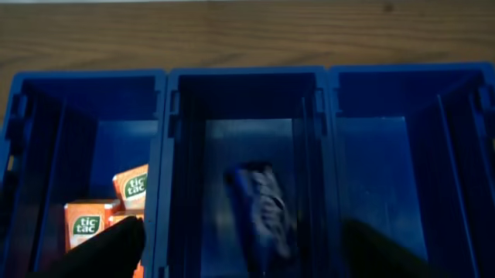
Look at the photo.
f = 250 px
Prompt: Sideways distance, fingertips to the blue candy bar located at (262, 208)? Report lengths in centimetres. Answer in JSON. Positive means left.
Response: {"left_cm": -1.0}

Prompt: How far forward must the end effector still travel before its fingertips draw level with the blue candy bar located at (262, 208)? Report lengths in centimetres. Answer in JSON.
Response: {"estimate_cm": 5.7}

